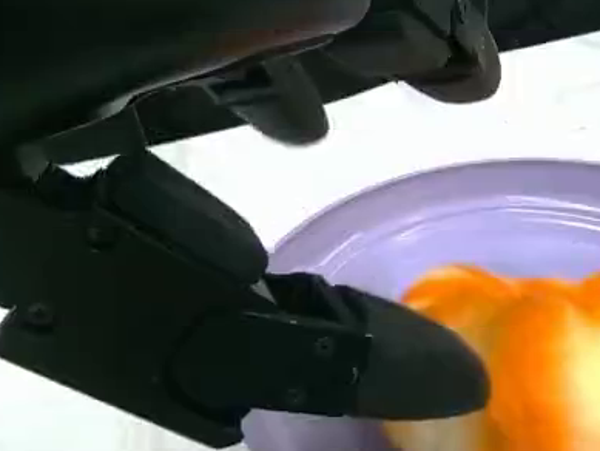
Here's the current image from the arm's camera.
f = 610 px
Report the depth value at the spot near [574, 403]. Tell me briefly.
=> Close to 0.13m.
Am I right that point [494, 442] is closer to the camera than the plate near [542, 226], or not? True or false?
=> True
distance from camera to point [576, 444]? Tell me briefly.
=> Around 0.13m.
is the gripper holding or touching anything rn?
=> A black finger is over the orange item and may be touching it, but I can't see a clear grip.
Where along the depth axis is point [517, 209], counting from the camera? Answer in a sentence.
=> It's roughly 0.29m from the lens.
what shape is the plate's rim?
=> Round, curved edge
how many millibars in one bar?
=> There are 1000 millibars in one bar.
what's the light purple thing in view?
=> A plate
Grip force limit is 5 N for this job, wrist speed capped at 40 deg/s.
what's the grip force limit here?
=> 5 N
